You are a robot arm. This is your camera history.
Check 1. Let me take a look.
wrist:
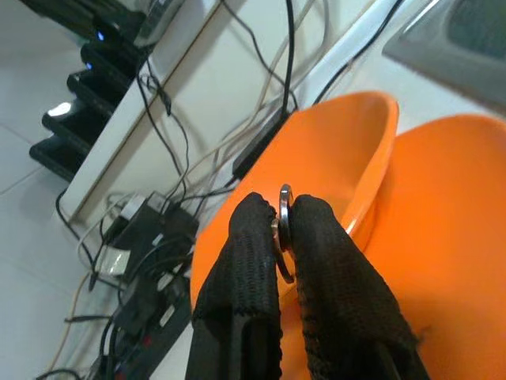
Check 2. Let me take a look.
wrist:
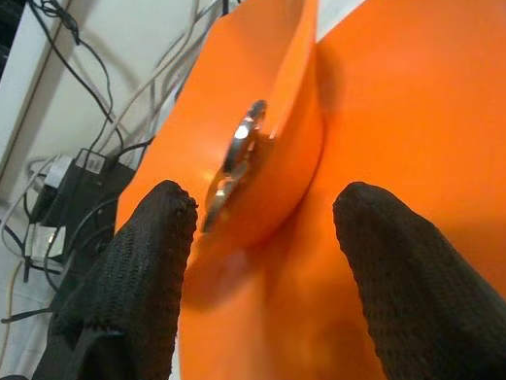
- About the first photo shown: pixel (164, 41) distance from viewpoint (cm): 47.3
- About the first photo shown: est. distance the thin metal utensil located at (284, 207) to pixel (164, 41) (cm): 46.1
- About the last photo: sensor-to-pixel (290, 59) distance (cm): 13.9
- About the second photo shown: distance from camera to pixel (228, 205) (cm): 14.7
